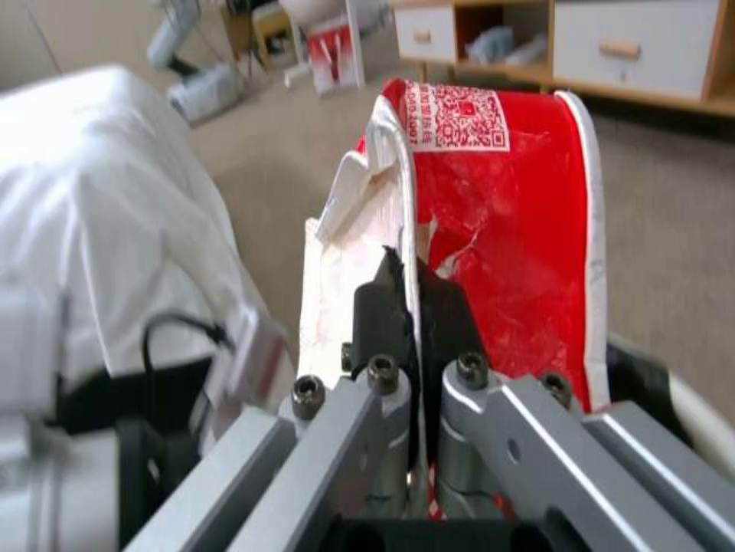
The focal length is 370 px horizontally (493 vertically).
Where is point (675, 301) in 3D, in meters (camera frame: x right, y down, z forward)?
(0.622, 0.042, 0.759)

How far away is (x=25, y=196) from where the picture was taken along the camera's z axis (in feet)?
1.24

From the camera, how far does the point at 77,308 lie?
393 millimetres

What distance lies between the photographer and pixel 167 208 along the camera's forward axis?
19.85 inches

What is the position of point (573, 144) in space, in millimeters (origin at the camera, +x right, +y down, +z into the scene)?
(92, -44, 169)

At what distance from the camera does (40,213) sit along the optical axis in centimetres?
38.3

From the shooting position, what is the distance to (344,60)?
8.252 feet

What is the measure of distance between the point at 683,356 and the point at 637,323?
3.39 inches

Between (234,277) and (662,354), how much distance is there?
0.77 metres

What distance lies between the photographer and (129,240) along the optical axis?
45.0 cm

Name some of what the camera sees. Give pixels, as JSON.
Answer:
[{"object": "packet", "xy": [504, 221]}]

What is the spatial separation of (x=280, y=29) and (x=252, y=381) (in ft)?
12.38

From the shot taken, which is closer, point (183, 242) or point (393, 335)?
point (393, 335)

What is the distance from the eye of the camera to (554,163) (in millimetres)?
167

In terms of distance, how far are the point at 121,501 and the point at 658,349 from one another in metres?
0.84

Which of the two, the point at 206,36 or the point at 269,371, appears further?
the point at 206,36

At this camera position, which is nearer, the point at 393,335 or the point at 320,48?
the point at 393,335

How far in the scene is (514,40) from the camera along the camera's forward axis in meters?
1.57
